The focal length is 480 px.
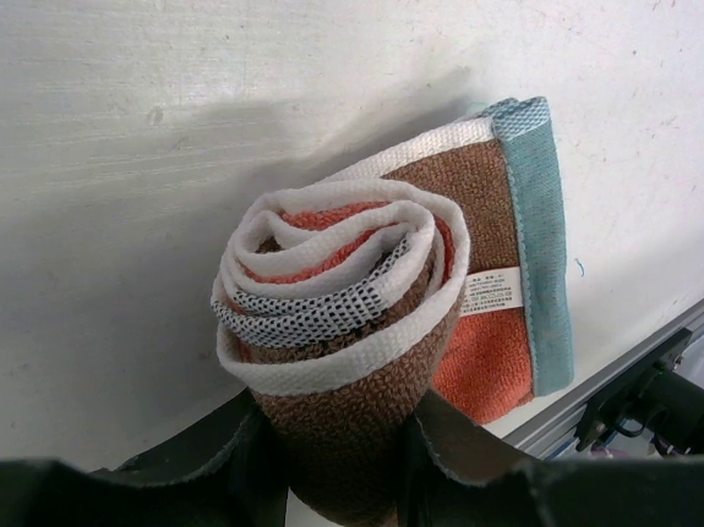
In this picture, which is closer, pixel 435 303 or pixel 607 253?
pixel 435 303

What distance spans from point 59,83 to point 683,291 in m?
0.52

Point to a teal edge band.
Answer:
[538,225]

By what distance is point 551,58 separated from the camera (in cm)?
16.8

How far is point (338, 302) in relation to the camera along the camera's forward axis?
9.0 centimetres

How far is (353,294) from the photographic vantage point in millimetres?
90

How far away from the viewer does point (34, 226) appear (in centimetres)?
9.7

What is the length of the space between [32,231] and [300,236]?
5.3cm

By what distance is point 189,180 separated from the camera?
11.2 cm

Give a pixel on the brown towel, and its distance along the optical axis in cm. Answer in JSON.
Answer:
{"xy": [339, 298], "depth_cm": 9.0}

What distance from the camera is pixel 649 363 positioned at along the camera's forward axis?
0.46 m

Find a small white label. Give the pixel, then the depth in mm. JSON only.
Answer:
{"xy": [492, 291], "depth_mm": 153}

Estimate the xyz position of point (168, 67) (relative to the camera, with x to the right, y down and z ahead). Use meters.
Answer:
(-0.037, -0.039, 0.098)

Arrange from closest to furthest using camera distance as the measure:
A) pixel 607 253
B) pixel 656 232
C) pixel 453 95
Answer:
pixel 453 95 → pixel 607 253 → pixel 656 232

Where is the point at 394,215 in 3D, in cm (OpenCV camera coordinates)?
(0.9, -1.0, 10.3)

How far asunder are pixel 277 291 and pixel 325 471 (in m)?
0.04

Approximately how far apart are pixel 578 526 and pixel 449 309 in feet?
0.24

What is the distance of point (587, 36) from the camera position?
6.84 inches

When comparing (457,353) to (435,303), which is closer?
(435,303)

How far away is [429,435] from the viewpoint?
82 mm
